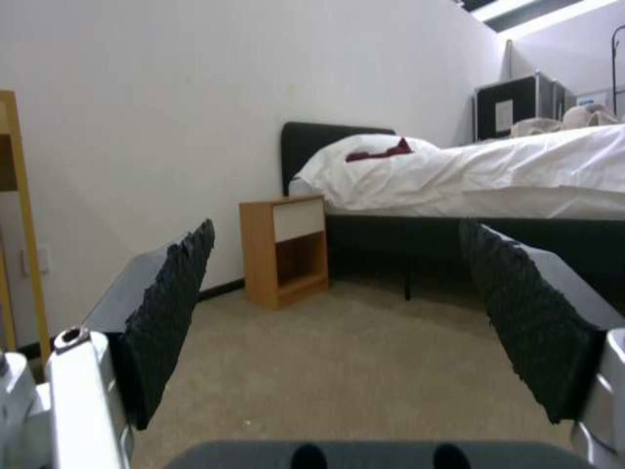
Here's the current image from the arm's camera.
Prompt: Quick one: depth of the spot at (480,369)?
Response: The camera is 1053 millimeters from the spot at (480,369).

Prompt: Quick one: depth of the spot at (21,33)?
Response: The camera is 1398 millimeters from the spot at (21,33).

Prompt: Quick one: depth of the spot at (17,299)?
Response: The camera is 1378 millimeters from the spot at (17,299).

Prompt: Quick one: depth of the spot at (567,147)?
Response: The camera is 1091 millimeters from the spot at (567,147).

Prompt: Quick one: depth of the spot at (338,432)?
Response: The camera is 839 millimeters from the spot at (338,432).

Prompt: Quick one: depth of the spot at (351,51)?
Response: The camera is 2791 millimeters from the spot at (351,51).

